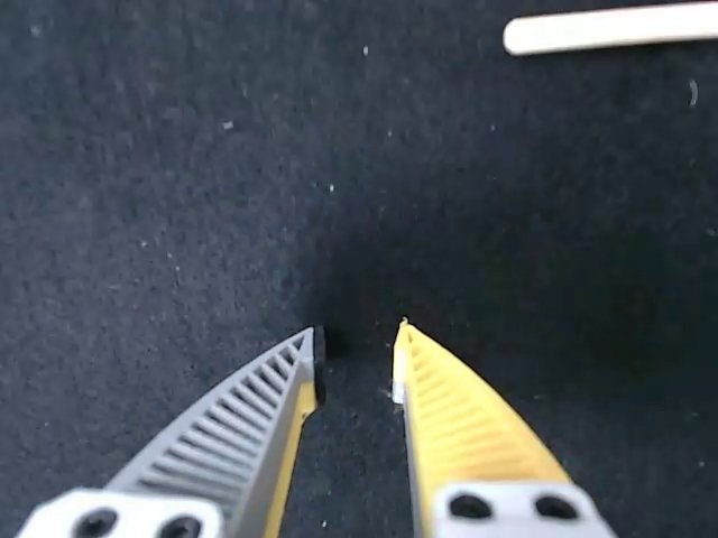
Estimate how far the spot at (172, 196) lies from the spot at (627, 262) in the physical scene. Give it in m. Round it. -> My estimate is 0.10 m.
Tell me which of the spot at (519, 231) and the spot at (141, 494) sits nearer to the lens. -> The spot at (141, 494), it seems.
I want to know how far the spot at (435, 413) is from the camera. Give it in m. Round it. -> Looks like 0.09 m.
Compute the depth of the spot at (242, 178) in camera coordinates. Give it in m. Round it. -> Around 0.11 m.
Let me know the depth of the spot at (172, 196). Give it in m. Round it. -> The spot at (172, 196) sits about 0.11 m away.
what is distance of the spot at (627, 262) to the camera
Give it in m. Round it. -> Depth: 0.11 m.
